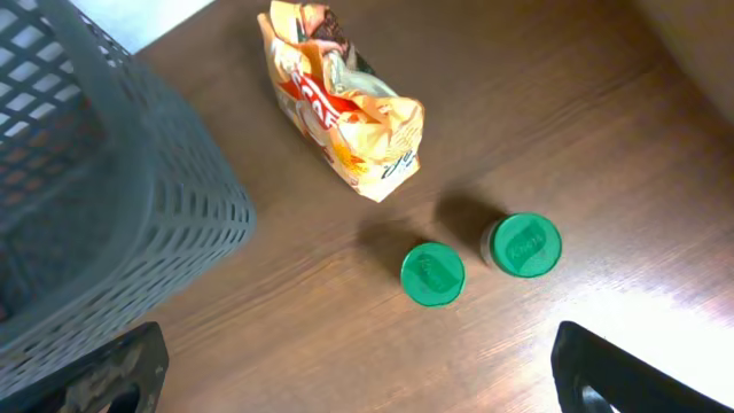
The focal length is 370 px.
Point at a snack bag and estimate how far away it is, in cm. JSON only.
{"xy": [362, 122], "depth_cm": 31.9}
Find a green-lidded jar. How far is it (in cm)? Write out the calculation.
Position in the image: (431, 273)
Endpoints: (400, 274), (465, 274)
Span in the image = 465 − 400 = 65 px
True span ≈ 6.4 cm
Distance = focal length × true span ÷ span in the image = 370 × 6.4 ÷ 65 = 36.4 cm
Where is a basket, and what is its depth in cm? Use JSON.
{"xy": [126, 207], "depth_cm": 21.5}
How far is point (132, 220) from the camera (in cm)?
21.4
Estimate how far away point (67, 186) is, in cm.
50.9
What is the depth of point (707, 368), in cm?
40.7
